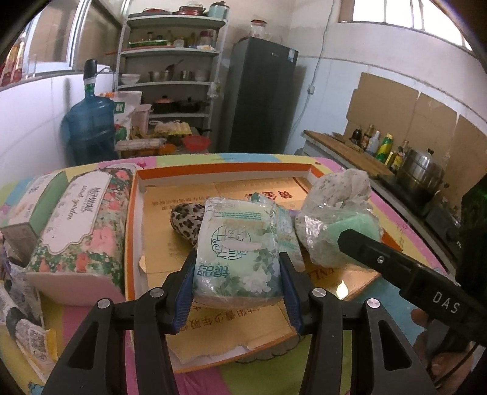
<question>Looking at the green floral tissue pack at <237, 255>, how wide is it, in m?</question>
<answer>0.048 metres wide.</answer>
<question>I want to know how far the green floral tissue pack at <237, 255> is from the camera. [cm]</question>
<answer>Depth: 10.4 centimetres.</answer>
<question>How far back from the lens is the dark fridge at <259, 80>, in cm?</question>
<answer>I'd say 147.9 centimetres.</answer>
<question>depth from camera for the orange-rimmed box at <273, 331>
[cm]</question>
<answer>That's 12.3 centimetres.</answer>
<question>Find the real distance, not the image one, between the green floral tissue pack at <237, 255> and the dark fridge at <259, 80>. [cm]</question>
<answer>That's roughly 186.1 centimetres.</answer>
